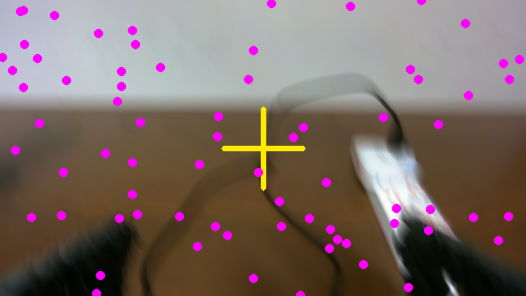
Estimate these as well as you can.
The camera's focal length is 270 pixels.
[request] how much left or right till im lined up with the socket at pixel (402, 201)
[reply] 15.7 cm right to line up with the socket at pixel (402, 201).
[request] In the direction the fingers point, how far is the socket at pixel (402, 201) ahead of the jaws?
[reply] About 17.4 cm, forward only.
